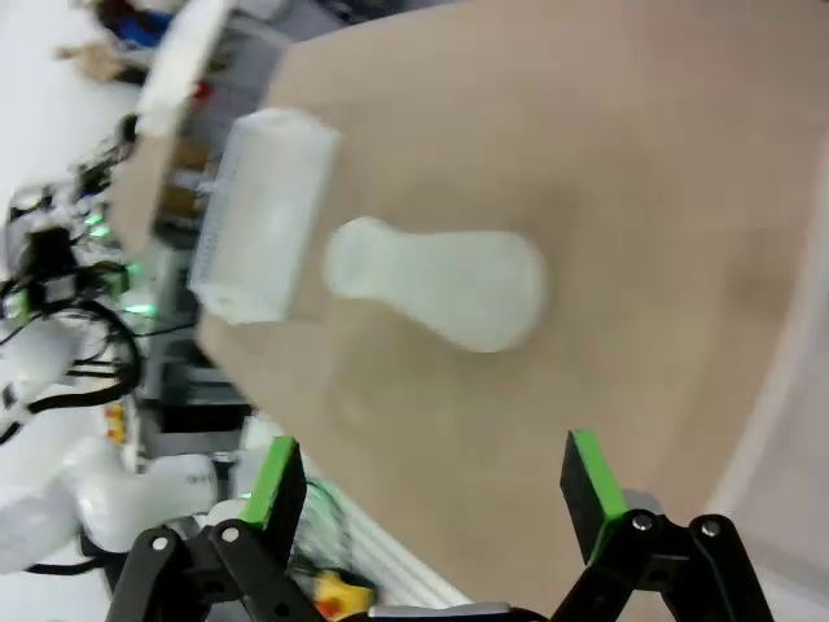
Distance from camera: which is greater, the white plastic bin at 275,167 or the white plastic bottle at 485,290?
The white plastic bin
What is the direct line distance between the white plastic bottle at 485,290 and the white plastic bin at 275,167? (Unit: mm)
534 millimetres
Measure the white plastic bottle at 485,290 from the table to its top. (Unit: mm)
168 millimetres
